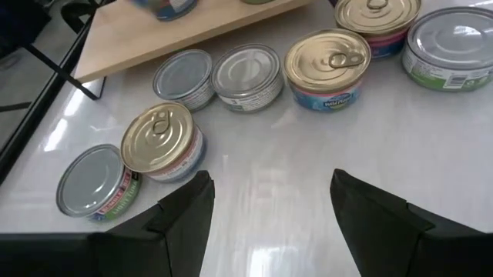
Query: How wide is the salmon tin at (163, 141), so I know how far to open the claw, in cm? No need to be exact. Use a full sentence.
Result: Measured across, the salmon tin at (163, 141) comes to 8 centimetres.
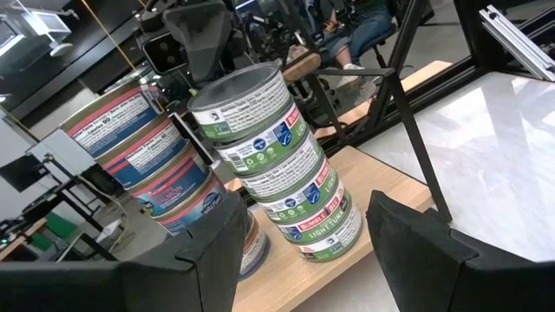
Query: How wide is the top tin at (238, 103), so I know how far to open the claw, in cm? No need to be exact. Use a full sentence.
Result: Measured across, the top tin at (238, 103) comes to 8 centimetres.
